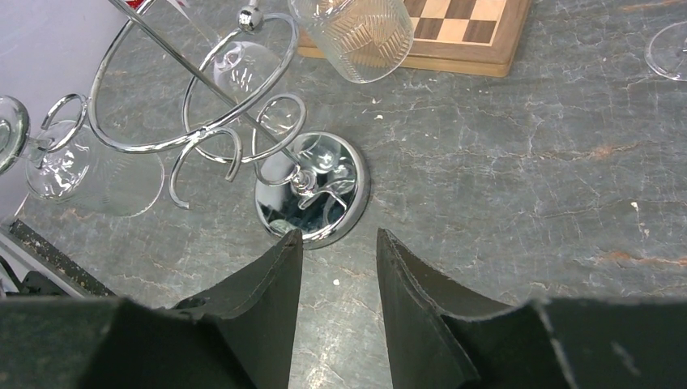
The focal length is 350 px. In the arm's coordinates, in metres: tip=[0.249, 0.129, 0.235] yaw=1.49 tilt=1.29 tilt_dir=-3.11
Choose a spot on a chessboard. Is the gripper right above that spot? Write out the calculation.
Chessboard: pixel (468, 30)
Going straight down, the gripper lands at: (420, 293)
Offset right in the picture ≈ 0.083 m
Offset up in the picture ≈ 0.285 m
Picture right, in the arm's axes = (cos(yaw), sin(yaw)) = (cos(1.49), sin(1.49)) = (0.081, 0.997)
Picture up, in the arm's axes = (-sin(yaw), cos(yaw)) = (-0.997, 0.081)
Move = offset right × picture right + offset up × picture up = 0.083 × (0.081, 0.997) + 0.285 × (-0.997, 0.081) = (-0.277, 0.106) m
New position = tip + move = (0.249, 0.129) + (-0.277, 0.106) = (-0.028, 0.235) m
Distance to move = √((-0.277)² + 0.106²) = 0.297 m
Lined up (within 0.02 m)? 0.297 ≥ 0.02, so no
